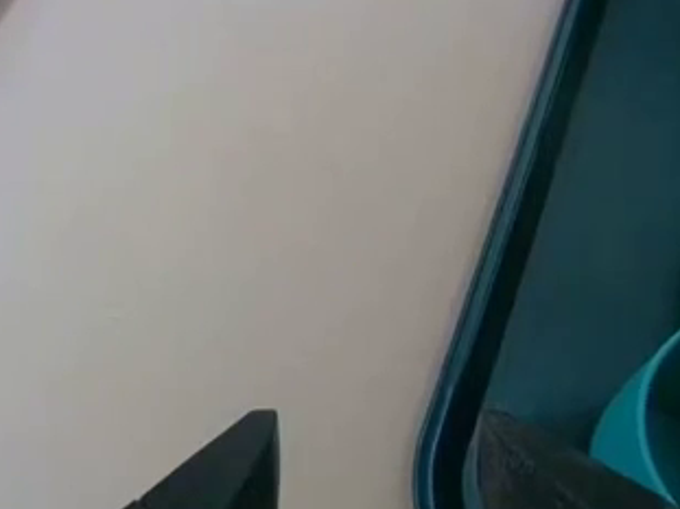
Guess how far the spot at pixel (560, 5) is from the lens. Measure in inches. 17.5in.
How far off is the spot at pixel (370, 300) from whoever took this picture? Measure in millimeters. 368mm.
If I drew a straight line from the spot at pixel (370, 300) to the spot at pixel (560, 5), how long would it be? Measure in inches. 8.8in.
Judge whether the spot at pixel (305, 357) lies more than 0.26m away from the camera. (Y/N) Y.
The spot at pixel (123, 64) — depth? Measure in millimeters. 437mm.
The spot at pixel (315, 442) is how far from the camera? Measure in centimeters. 34.1cm.
